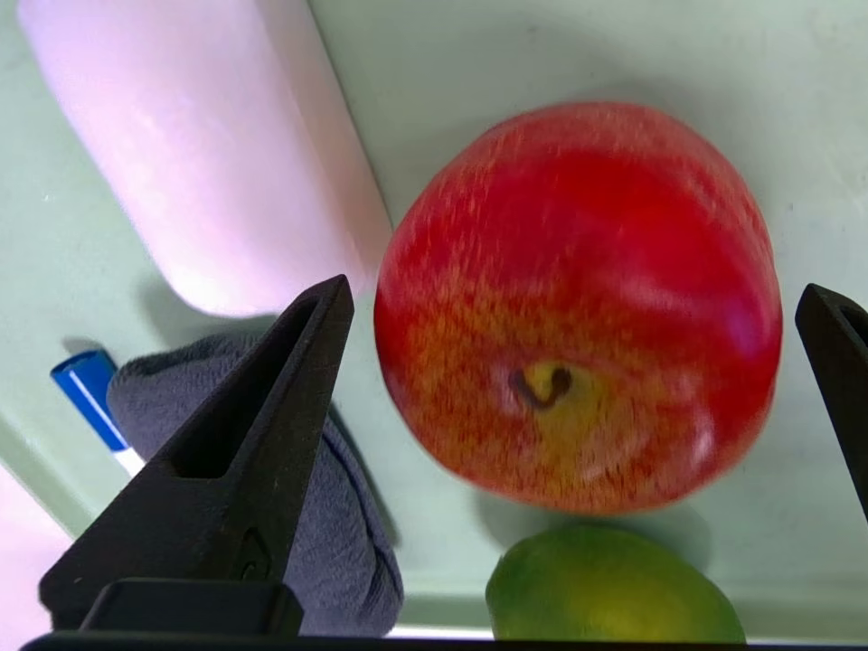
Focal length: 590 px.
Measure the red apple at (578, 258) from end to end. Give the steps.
Real size ≈ 7.3 cm
Edge pixels: (578, 104), (578, 512)
Size in the image = 512 − 104 = 408 px
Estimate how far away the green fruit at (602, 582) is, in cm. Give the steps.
Real size ≈ 7.1 cm
Edge pixels: (488, 581), (713, 584)
Size in the image = √((713 − 488)² + (584 − 581)²) = 225 px
Depth = focal length × real size ÷ size in the image = 590 × 7.1 ÷ 225 = 18.6 cm
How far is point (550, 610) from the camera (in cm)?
16.8
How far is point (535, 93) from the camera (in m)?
0.14
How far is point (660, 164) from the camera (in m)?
0.09
